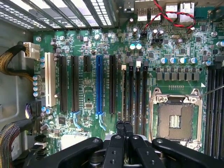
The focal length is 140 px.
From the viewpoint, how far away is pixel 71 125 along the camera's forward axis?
0.23 metres

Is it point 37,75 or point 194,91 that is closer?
point 194,91

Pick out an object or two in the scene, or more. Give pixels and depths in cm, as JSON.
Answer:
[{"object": "empty processor socket", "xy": [174, 120], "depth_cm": 20.9}]

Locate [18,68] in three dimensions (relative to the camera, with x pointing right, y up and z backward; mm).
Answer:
(-143, 26, -210)

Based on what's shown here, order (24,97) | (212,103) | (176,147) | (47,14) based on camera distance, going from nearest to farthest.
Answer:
(176,147), (47,14), (212,103), (24,97)

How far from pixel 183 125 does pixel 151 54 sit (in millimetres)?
118

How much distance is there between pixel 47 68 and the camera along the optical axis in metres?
0.22

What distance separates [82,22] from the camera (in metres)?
0.19

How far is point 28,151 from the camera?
238mm

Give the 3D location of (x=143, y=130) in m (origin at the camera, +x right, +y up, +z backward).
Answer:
(0.050, -0.070, -0.215)

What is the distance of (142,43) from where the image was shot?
210 mm

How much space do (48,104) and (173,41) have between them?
0.22 metres

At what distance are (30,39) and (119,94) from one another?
0.577 ft

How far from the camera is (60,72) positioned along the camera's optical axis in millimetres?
220

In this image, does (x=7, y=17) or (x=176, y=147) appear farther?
(x=7, y=17)

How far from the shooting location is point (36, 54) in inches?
8.68

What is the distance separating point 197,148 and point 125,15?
0.739 feet

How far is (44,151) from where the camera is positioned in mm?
237
